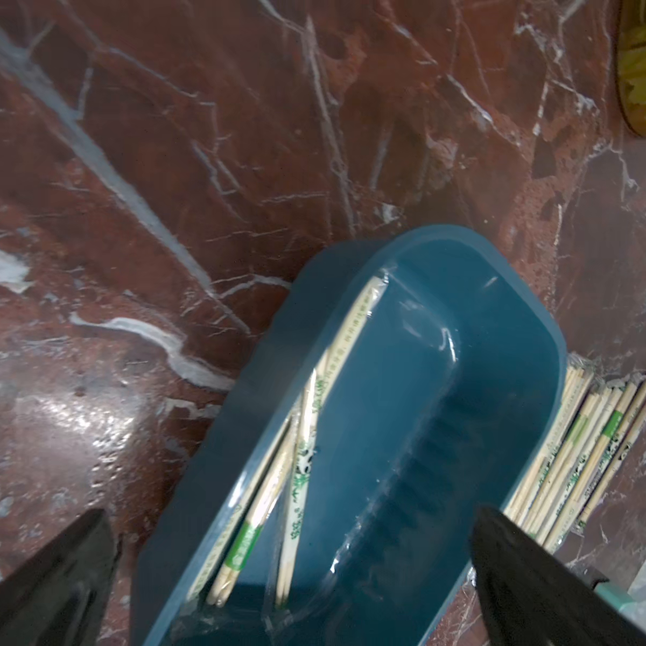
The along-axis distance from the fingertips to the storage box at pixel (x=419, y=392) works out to 13 cm.
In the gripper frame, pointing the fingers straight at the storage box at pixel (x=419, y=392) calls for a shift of 8 cm right and 6 cm down.
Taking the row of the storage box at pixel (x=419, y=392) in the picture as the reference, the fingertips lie below it.
